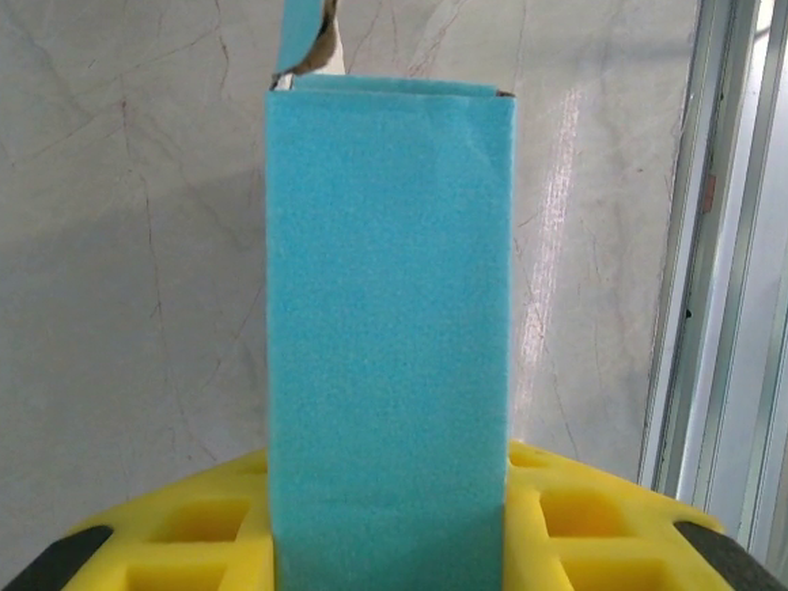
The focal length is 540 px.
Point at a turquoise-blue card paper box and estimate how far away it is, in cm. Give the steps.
Position in the image: (387, 170)
Edges: (268, 332), (508, 332)
Size in pixels = 508 - 268 = 240 px
Actual size ≈ 2.9 cm
Depth = focal length · actual size / size in pixels = 540 · 2.9 / 240 = 6.5 cm
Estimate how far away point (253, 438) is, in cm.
26.3
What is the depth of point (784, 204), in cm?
28.6
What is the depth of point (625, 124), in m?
0.275
